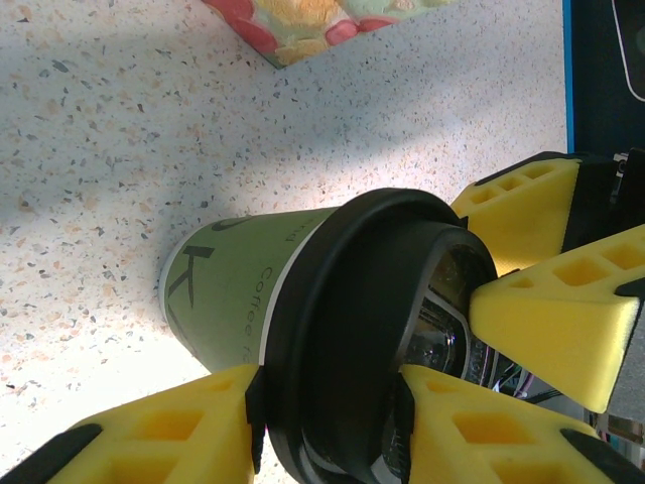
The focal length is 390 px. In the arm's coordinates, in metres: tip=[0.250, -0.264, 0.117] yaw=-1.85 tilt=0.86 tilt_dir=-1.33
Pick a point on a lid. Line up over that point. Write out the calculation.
Lid: pixel (343, 334)
Going straight down, the gripper lands at: (327, 385)
Error right in the picture ≈ -0.003 m
Error up in the picture ≈ 0.016 m
Picture right, in the arm's axes = (cos(yaw), sin(yaw)) = (cos(-1.85), sin(-1.85)) = (-0.276, -0.961)
Picture up, in the arm's axes = (-sin(yaw), cos(yaw)) = (0.961, -0.276)
Move = error right × picture right + error up × picture up = -0.003 × (-0.276, -0.961) + 0.016 × (0.961, -0.276) = (0.016, -0.002) m
Goal = tip + move = (0.250, -0.264) + (0.016, -0.002) = (0.266, -0.266) m
Length of the move = √(0.016² + (-0.002)²) = 0.016 m
Lined up before moving (within 0.02 m)? 0.016 < 0.02, so yes
